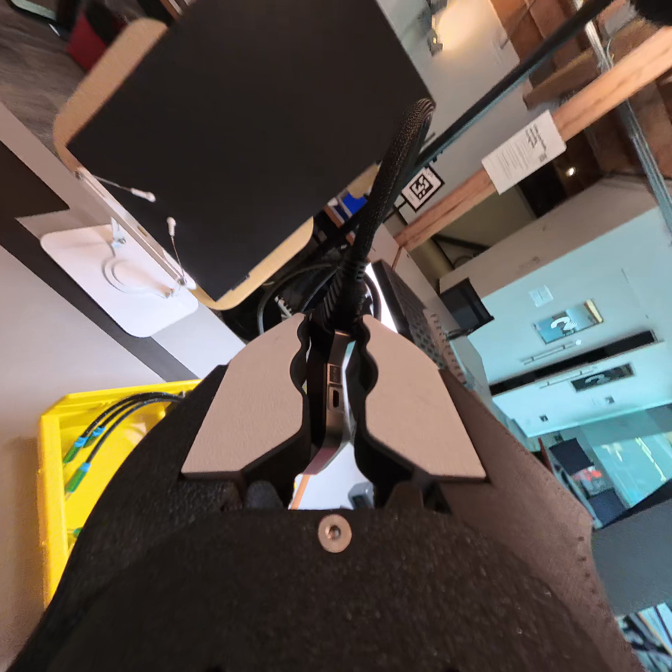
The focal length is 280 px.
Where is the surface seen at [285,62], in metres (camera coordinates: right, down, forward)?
(-0.067, -0.365, 0.376)

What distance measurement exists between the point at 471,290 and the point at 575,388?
3.979 metres

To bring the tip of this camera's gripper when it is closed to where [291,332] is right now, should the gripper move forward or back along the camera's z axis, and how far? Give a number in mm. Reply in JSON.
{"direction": "back", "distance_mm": 33}

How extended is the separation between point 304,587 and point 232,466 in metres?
0.029

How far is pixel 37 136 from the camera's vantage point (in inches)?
50.20

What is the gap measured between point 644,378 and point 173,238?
644.4cm

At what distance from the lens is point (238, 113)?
1.276 ft

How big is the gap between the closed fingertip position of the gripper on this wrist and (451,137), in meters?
1.170

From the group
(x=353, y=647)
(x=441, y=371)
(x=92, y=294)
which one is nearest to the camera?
(x=353, y=647)

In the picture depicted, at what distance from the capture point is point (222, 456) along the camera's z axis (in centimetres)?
6.6

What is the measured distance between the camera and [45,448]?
0.326 m

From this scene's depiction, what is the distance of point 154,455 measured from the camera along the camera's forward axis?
65 mm

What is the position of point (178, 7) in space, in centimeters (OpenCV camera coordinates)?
(-70.8, -147.5, 126.6)

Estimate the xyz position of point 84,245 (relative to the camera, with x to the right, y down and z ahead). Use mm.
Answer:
(-453, -164, 508)

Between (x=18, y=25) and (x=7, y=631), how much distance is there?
2.615 m

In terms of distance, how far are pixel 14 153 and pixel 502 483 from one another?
823 mm

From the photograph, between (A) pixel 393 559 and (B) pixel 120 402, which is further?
(B) pixel 120 402

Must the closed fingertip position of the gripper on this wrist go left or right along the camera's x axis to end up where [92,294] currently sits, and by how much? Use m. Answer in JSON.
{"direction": "left", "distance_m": 0.415}

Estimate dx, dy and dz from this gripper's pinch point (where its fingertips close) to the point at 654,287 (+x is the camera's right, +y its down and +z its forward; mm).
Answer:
(4255, -635, 3624)

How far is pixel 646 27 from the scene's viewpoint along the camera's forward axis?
2247 mm

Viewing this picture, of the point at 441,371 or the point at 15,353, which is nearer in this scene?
the point at 441,371

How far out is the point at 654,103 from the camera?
3.269m

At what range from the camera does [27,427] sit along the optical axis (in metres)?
0.359

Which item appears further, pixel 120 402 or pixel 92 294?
pixel 92 294

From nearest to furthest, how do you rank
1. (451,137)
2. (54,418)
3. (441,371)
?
1. (441,371)
2. (54,418)
3. (451,137)

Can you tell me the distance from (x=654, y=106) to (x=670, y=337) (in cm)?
298.0

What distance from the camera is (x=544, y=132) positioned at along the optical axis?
74.39 inches
